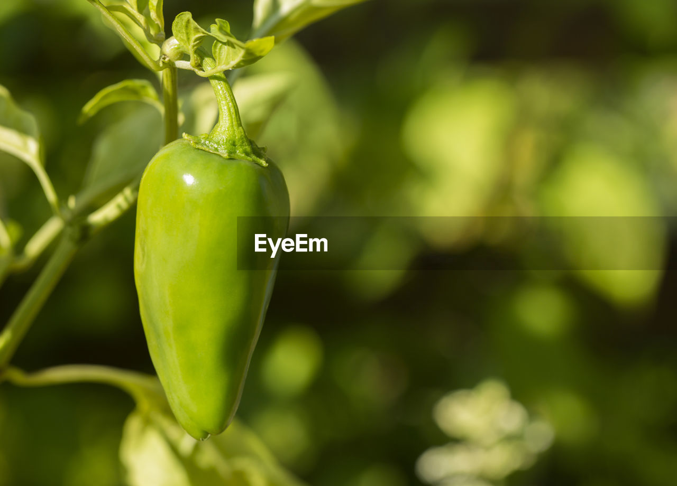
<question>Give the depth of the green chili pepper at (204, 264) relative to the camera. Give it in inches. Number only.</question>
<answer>9.4</answer>
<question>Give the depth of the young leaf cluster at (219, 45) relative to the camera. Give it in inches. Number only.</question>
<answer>8.6</answer>
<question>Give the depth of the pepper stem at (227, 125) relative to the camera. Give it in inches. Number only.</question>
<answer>9.5</answer>
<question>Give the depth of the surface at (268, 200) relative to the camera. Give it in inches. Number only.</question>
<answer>9.3</answer>
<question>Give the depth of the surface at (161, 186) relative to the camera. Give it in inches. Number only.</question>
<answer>9.2</answer>
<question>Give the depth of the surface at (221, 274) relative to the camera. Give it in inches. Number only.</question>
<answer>9.4</answer>
